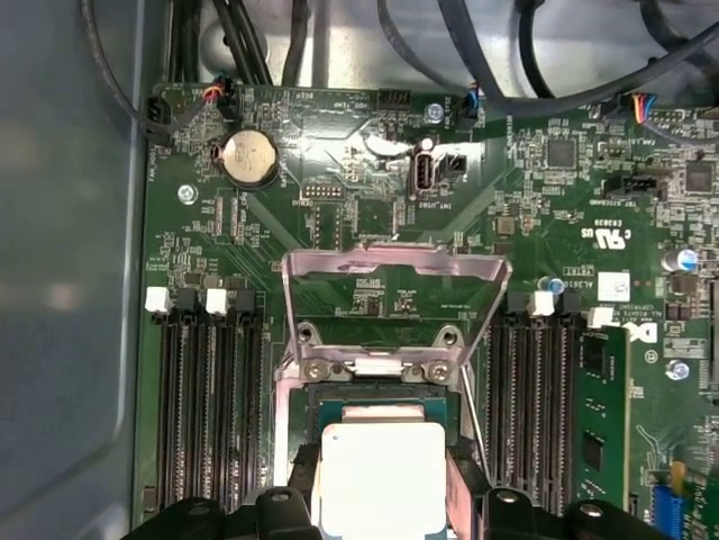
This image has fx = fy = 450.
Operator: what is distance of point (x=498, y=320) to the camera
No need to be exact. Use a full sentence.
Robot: From the lens, point (x=498, y=320) is about 173 millimeters away.
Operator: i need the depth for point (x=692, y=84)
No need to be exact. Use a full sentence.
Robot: The depth of point (x=692, y=84) is 192 millimeters.
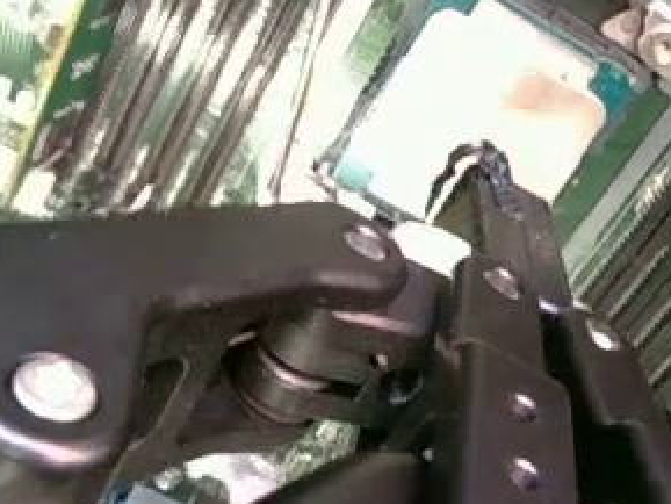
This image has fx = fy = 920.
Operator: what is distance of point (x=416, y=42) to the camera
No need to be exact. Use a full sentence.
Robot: From the lens, point (x=416, y=42) is about 189 millimeters away.
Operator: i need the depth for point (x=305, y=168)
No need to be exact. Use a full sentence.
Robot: The depth of point (x=305, y=168) is 211 millimeters.
